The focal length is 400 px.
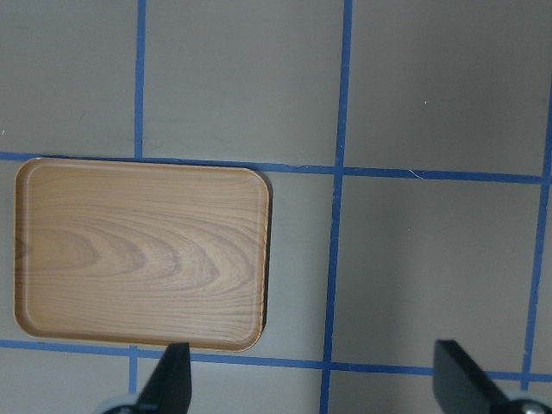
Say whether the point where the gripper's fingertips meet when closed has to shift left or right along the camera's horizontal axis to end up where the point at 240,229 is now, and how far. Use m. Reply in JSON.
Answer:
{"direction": "left", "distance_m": 0.059}

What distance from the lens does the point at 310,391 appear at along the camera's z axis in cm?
50.1

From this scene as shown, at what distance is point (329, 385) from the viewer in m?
0.500

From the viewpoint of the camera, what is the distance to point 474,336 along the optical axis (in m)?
0.489

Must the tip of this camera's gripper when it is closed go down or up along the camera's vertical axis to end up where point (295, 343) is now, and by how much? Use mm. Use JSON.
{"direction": "down", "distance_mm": 111}

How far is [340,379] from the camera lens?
1.635ft

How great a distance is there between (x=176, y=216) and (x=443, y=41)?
37.9 cm

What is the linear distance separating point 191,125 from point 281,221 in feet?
0.524

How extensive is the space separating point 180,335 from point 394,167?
334 mm

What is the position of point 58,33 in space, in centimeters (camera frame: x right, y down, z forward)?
(-26.7, -21.2, 48.3)

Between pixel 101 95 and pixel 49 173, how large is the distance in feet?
0.382

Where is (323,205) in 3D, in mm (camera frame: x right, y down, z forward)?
(55, -3, 485)

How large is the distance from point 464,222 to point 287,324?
248 mm

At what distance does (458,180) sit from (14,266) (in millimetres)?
554

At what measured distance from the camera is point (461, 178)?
47.6 cm

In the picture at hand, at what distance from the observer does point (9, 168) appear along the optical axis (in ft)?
1.627

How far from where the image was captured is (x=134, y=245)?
0.496m

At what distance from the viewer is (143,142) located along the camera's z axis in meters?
0.488

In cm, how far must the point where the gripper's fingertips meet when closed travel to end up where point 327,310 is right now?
34.3

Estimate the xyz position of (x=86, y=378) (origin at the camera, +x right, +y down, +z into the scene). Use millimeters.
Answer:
(-245, 217, 511)

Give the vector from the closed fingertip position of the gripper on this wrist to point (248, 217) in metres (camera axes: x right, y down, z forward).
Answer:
(-0.048, -0.046, 0.327)

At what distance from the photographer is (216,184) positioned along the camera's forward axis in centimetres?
48.6
